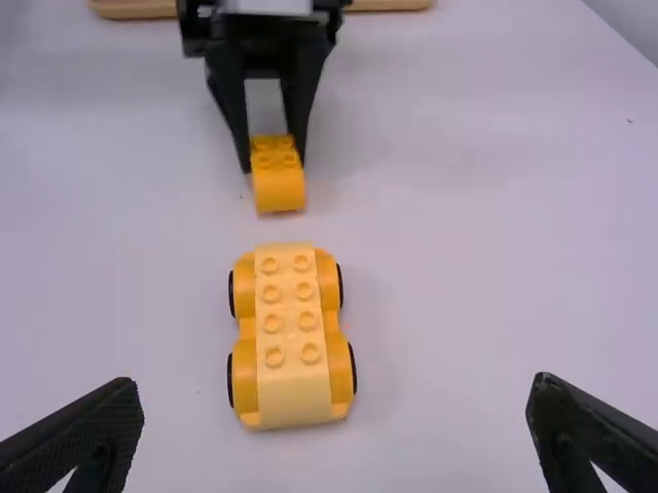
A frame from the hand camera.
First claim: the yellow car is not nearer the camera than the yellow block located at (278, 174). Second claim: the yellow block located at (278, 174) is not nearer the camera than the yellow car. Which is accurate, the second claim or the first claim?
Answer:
The second claim.
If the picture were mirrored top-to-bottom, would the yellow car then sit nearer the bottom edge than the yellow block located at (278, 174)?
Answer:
No.
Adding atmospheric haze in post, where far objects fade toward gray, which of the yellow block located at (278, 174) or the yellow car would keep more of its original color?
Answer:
The yellow car.
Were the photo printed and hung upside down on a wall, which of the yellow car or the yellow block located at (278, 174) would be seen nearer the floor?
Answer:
The yellow block.
